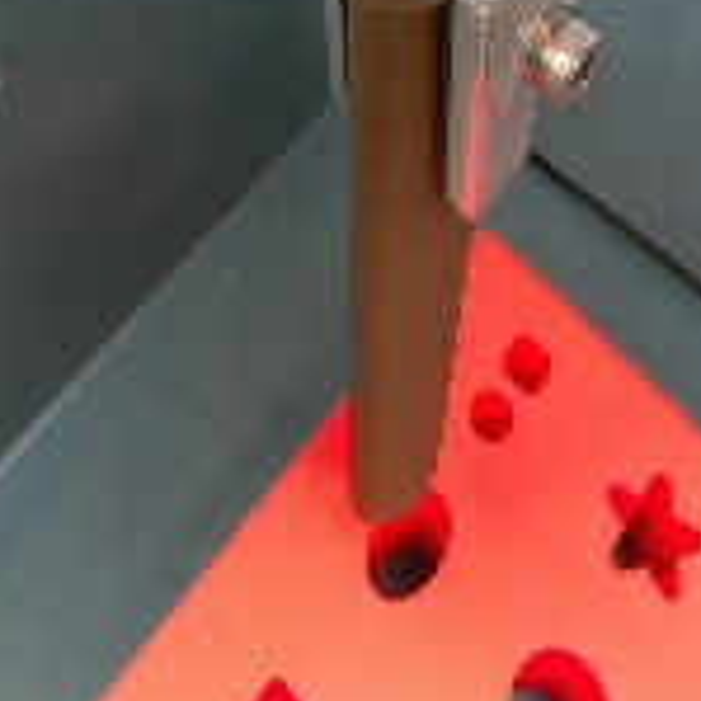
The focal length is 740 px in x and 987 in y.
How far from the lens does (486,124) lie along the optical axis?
12.1 cm

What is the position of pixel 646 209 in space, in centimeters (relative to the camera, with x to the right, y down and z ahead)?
(16.0, -5.7, 38.6)

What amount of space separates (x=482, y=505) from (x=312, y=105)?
0.710ft

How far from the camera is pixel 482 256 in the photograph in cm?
32.9

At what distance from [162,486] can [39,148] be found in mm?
122

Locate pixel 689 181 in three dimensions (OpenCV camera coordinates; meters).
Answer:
(0.178, -0.067, 0.372)

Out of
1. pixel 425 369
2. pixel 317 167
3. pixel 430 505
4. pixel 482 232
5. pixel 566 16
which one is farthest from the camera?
pixel 317 167

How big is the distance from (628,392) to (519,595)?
0.082m

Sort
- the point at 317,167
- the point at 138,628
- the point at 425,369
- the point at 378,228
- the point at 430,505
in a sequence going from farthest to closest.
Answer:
the point at 317,167 > the point at 138,628 > the point at 430,505 > the point at 425,369 > the point at 378,228

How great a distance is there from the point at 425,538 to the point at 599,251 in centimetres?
16.6

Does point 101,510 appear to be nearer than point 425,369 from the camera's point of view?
No

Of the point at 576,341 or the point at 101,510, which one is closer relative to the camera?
the point at 576,341

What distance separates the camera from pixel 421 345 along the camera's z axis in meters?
0.175

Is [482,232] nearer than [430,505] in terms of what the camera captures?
No

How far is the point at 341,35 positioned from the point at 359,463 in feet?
0.366

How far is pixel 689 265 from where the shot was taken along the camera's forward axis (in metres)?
0.379

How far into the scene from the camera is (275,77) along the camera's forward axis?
39.1cm

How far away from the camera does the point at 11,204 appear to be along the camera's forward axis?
305 mm

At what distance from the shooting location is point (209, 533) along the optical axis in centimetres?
33.0

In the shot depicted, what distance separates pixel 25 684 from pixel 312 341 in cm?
16.4

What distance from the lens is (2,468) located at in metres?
0.342

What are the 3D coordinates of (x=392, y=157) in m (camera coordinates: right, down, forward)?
(0.008, -0.027, 0.132)

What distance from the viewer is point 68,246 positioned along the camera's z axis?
332 millimetres
